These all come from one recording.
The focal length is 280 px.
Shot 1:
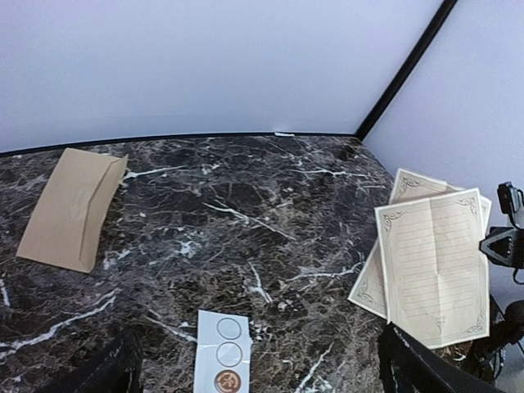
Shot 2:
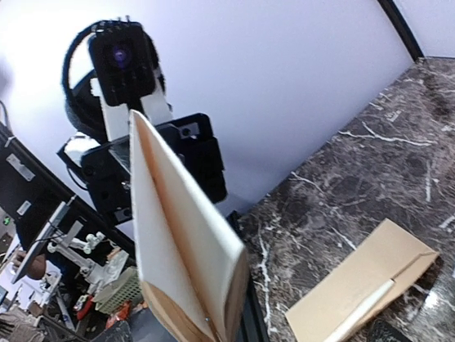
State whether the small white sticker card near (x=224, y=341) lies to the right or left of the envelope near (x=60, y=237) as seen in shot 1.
right
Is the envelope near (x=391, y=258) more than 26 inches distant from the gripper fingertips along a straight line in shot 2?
no
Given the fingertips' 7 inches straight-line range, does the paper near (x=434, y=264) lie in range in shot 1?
no
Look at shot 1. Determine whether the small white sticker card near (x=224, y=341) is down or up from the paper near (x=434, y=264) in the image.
down
